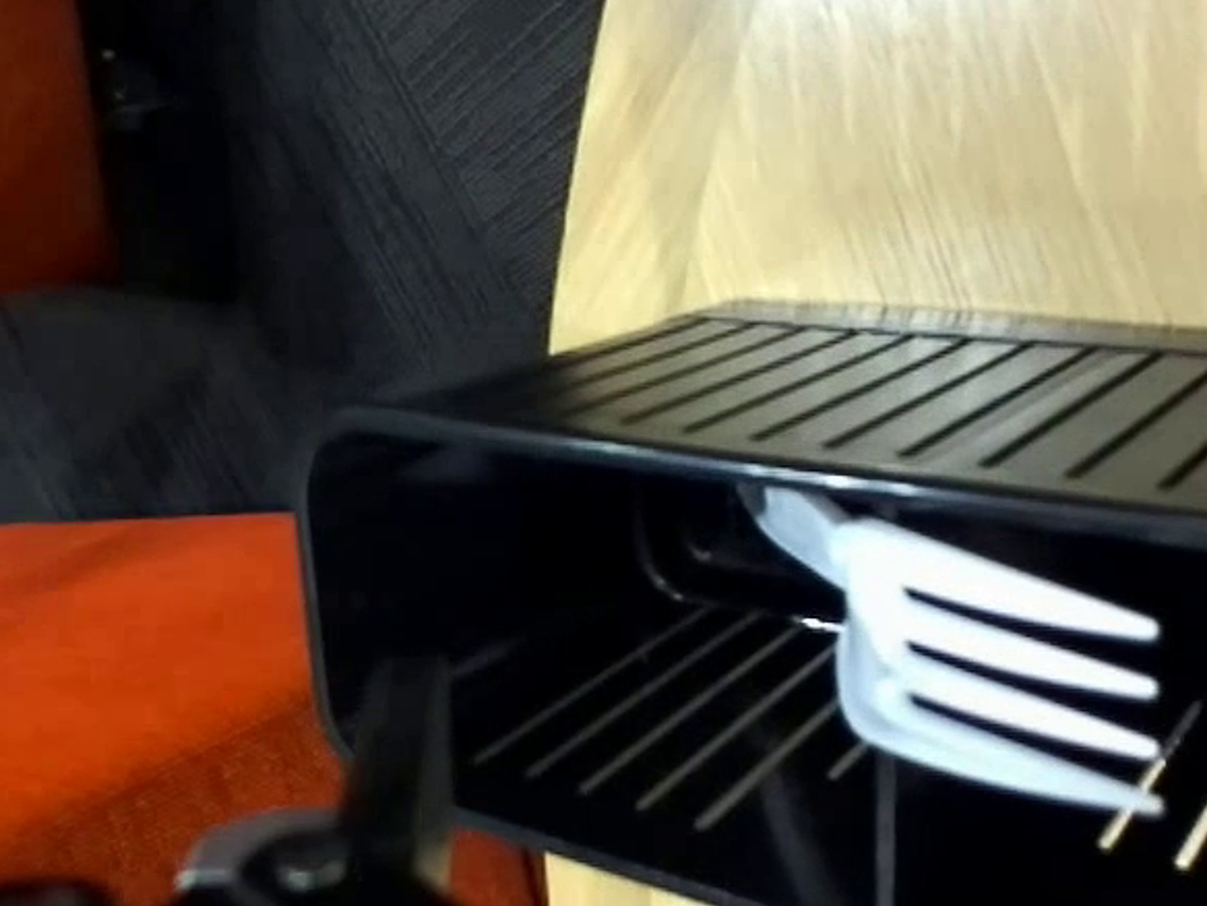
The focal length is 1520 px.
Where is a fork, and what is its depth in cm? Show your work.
Pixel: (883, 623)
Edges: (921, 763), (994, 561)
Apparent span = √((994 - 921)² + (763 - 561)²) = 215 px
Actual span ≈ 2.3 cm
Depth = focal length × actual span / apparent span = 1520 × 2.3 / 215 = 16.3 cm
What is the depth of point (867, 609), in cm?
16.3
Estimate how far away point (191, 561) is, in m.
0.889
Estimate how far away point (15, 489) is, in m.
1.481
